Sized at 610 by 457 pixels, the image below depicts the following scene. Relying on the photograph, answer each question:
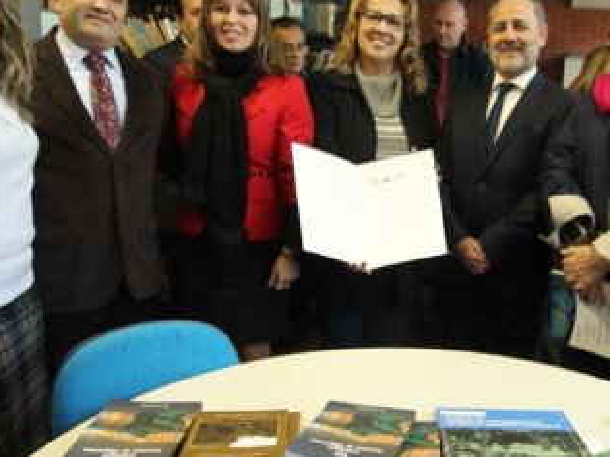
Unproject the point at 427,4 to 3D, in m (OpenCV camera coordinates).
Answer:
(2.06, -3.70, 11.21)

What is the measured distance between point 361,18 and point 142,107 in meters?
0.83

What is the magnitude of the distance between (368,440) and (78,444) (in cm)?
51

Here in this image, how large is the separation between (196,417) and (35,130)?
1.11 m

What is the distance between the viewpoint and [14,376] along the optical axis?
6.34ft

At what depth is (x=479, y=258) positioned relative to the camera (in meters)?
2.41

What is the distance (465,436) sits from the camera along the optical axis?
1.26 m

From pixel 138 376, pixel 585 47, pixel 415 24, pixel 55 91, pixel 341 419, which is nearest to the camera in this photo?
pixel 341 419

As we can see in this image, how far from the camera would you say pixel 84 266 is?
6.99 ft

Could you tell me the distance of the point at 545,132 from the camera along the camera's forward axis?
7.73 ft

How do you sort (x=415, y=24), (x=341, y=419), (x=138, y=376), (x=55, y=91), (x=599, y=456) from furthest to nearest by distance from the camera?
(x=415, y=24)
(x=55, y=91)
(x=138, y=376)
(x=341, y=419)
(x=599, y=456)

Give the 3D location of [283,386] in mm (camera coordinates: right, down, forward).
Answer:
(-39, 356, 1571)

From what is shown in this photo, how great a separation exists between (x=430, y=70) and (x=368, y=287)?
3.30ft

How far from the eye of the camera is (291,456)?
116 cm

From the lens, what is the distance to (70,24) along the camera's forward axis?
7.04 ft

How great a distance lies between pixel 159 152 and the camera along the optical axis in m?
2.50

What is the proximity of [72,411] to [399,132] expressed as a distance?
1458 millimetres

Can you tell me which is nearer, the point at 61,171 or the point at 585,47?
the point at 61,171

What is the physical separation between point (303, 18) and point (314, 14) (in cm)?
36

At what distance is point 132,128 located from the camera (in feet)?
7.19

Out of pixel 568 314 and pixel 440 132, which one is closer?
pixel 568 314

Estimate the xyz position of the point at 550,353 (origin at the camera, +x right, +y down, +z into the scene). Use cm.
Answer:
(87, 44, 233)

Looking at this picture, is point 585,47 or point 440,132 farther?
point 585,47
